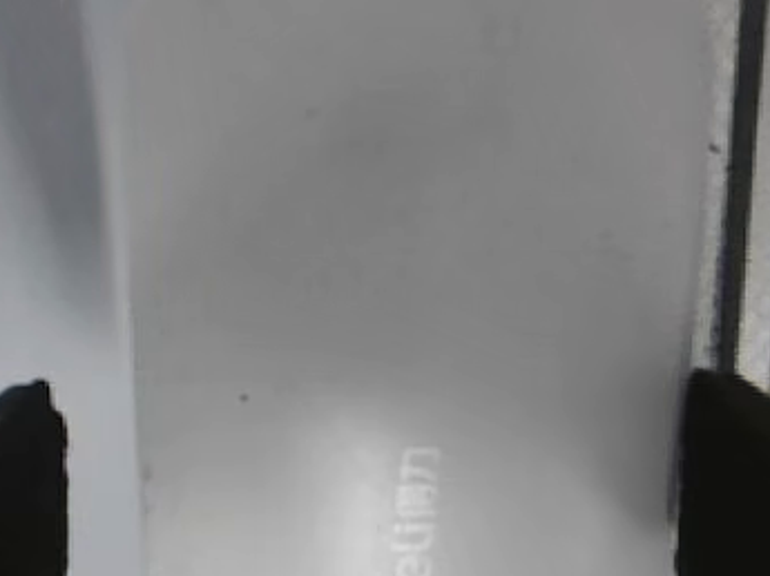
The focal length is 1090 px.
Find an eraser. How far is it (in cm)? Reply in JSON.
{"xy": [402, 217], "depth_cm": 12.2}
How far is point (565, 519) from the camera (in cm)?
13.2
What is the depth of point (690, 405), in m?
0.12
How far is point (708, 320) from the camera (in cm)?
15.8
